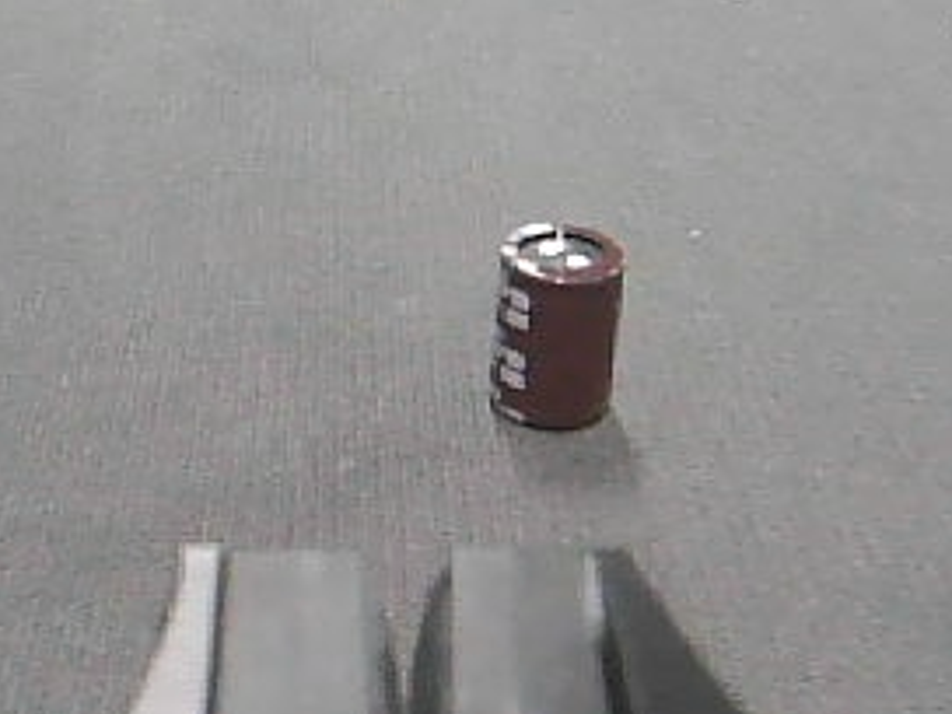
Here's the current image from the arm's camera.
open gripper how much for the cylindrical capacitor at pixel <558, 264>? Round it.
Probably around 3 cm.
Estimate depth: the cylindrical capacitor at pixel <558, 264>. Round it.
Somewhere near 41 cm.
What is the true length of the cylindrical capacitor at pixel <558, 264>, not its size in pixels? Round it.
It's about 5 cm long.
